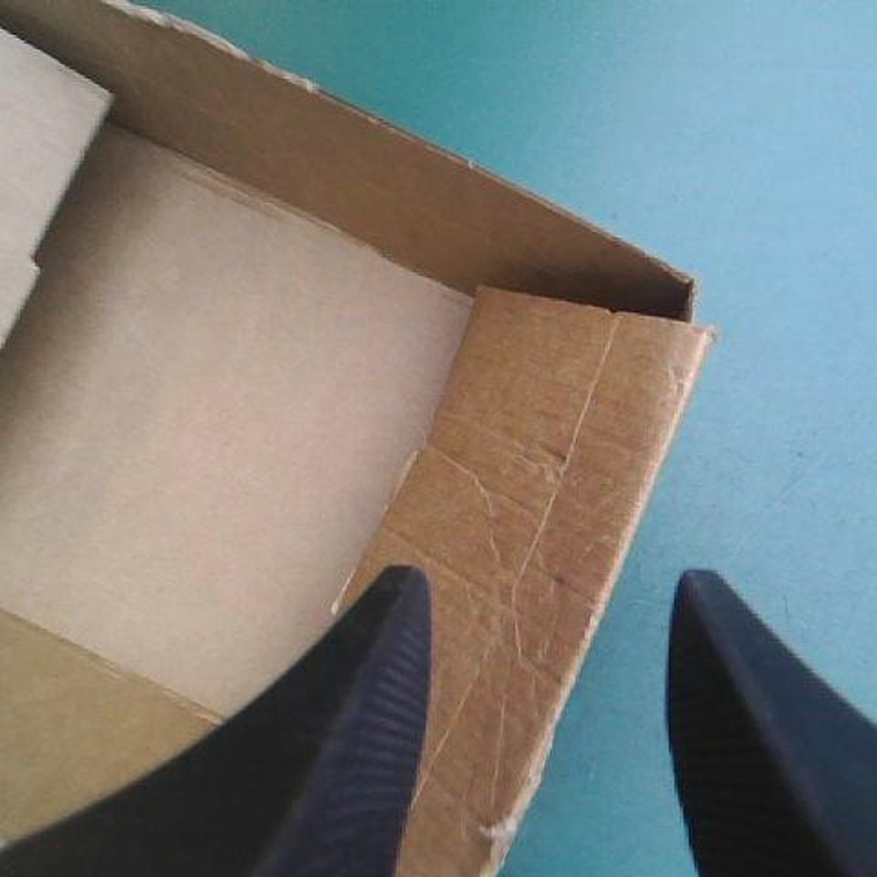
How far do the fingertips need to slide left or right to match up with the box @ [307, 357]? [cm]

left by 8.5 centimetres

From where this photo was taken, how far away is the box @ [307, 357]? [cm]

32.6 centimetres

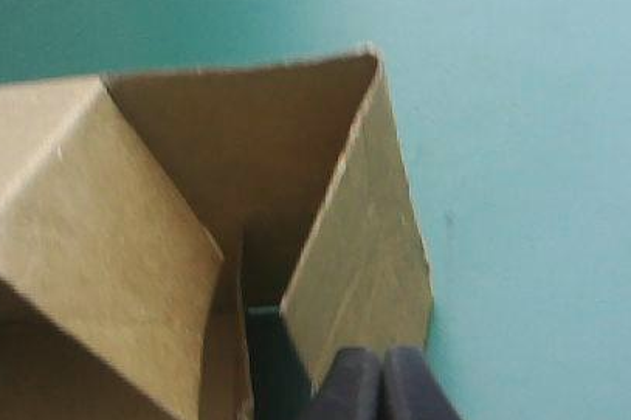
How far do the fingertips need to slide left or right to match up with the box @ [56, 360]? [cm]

left by 17.1 centimetres

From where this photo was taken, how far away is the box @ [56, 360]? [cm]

41.4 centimetres

